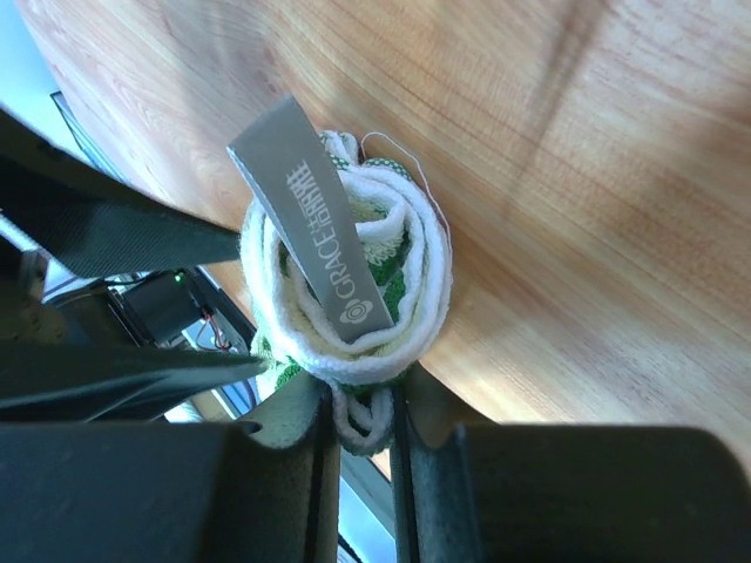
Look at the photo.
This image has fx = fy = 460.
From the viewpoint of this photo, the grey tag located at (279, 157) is 3.1 inches away.
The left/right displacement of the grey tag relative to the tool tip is 0.6 inches left.
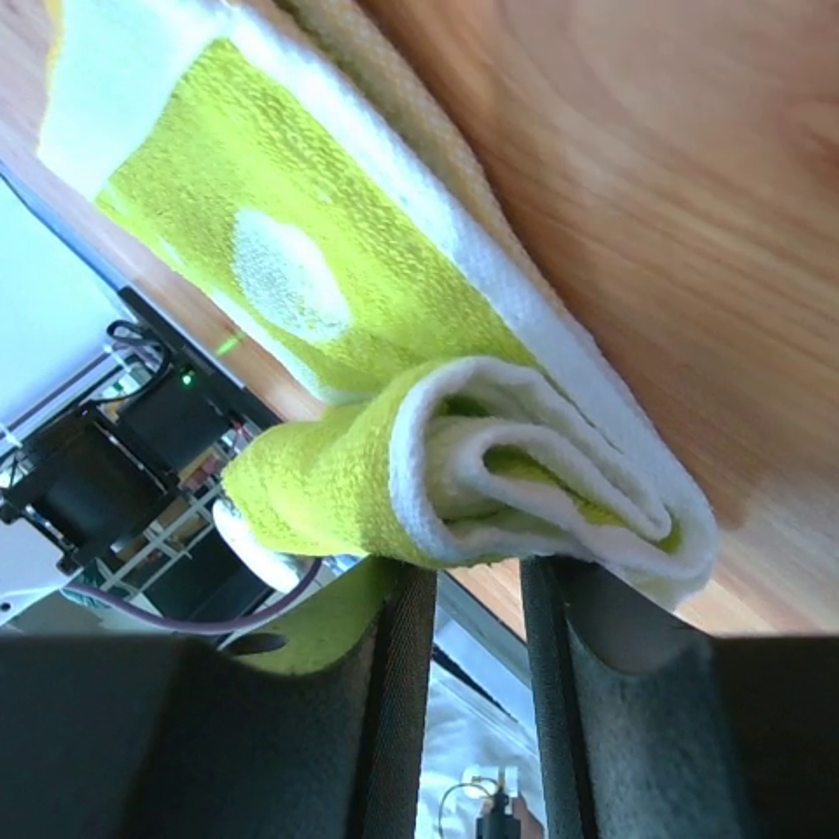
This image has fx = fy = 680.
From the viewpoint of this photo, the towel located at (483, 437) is 3.7 inches away.
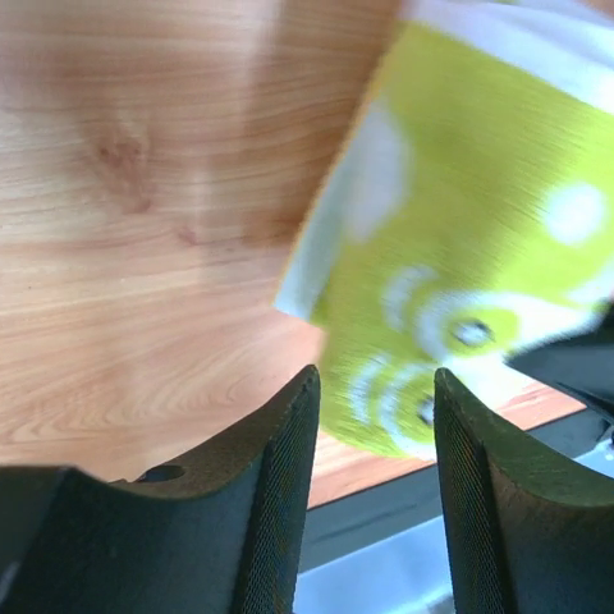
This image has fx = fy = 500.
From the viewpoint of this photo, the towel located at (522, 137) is 4.1 inches away.
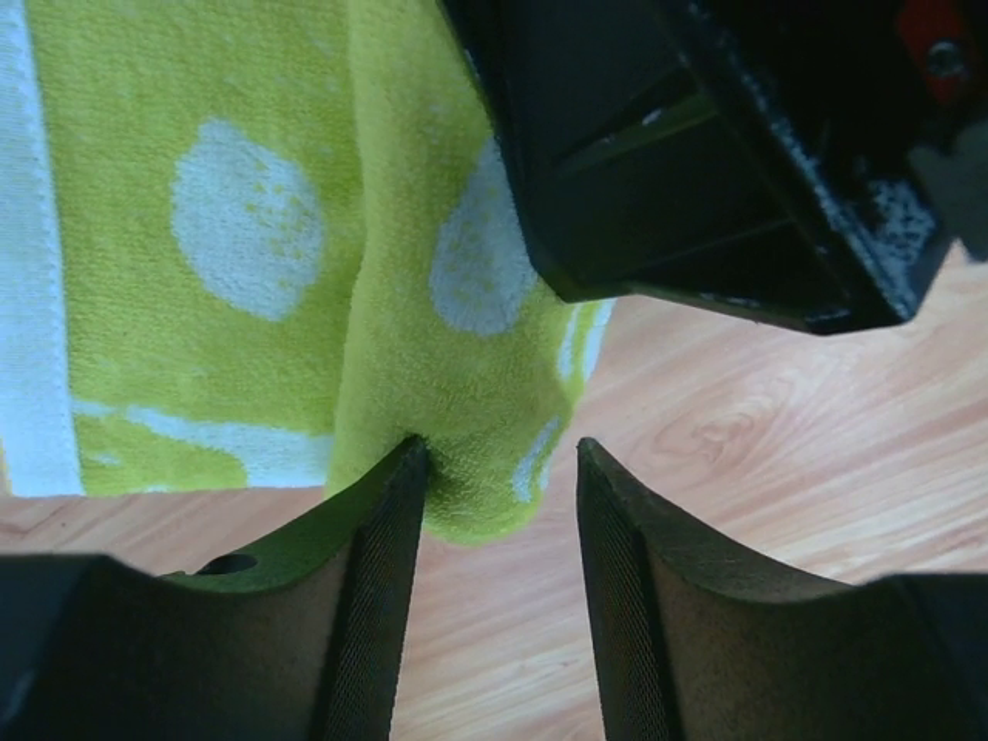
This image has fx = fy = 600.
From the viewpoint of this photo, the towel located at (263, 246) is 4.8 inches away.
